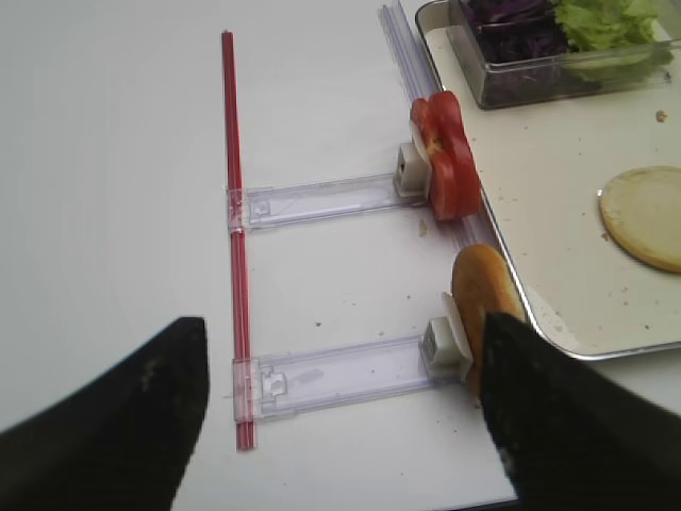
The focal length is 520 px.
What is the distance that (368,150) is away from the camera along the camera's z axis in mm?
436

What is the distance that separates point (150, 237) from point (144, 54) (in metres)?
0.218

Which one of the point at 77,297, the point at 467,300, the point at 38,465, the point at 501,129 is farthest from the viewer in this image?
the point at 501,129

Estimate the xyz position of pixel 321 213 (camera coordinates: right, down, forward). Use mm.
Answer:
(-15, -13, 401)

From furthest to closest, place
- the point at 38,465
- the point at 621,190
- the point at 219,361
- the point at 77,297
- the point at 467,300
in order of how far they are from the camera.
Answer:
the point at 621,190, the point at 77,297, the point at 219,361, the point at 467,300, the point at 38,465

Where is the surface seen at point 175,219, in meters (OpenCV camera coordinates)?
(-0.128, -0.008, 0.402)

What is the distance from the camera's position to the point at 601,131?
43.6 cm

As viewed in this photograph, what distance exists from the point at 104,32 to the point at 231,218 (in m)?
0.280

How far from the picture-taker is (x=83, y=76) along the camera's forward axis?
0.497 meters

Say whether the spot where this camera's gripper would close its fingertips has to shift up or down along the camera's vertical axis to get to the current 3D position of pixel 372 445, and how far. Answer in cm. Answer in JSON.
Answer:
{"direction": "down", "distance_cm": 9.8}

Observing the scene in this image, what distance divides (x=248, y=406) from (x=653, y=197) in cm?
32.0

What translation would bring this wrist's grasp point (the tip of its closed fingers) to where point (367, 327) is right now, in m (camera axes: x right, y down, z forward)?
(0.016, 0.037, 0.228)

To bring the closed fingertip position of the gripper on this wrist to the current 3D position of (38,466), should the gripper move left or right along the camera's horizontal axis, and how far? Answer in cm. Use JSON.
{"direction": "left", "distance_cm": 3.7}

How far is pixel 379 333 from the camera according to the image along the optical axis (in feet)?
1.135

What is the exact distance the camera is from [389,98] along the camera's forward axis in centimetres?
46.9

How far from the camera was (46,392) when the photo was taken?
332mm

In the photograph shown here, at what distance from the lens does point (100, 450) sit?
7.1 centimetres

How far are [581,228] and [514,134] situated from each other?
0.100 metres

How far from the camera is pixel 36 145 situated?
1.475ft

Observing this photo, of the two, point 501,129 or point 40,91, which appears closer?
point 501,129

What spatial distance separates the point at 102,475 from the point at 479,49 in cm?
43.8

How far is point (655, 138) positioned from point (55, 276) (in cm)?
47.7

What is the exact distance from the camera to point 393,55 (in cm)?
50.1

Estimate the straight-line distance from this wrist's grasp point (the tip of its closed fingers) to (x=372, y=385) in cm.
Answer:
21.8

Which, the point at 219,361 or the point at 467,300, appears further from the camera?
the point at 219,361

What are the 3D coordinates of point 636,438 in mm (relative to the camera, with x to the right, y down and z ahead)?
(38, 26, 67)
